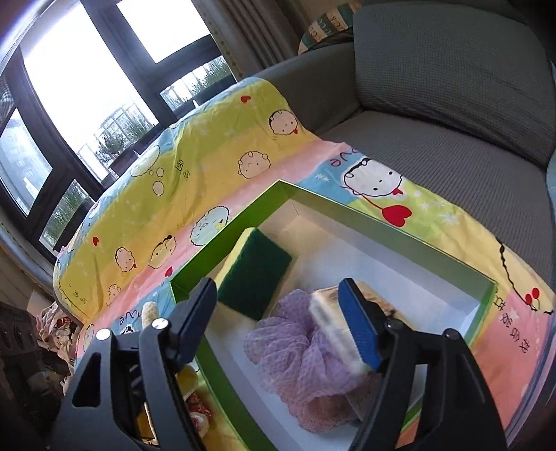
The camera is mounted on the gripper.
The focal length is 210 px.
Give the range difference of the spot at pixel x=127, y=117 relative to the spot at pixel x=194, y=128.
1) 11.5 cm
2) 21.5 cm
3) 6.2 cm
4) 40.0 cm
4
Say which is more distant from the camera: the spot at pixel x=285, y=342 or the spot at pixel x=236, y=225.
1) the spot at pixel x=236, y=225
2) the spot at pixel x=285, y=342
1
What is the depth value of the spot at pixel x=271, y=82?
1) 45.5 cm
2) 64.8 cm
1
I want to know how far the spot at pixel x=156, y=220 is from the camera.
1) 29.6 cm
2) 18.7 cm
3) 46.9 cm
3
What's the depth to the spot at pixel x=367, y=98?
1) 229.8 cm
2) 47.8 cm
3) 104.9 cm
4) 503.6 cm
2
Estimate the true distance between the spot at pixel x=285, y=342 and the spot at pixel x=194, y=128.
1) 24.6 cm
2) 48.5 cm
2
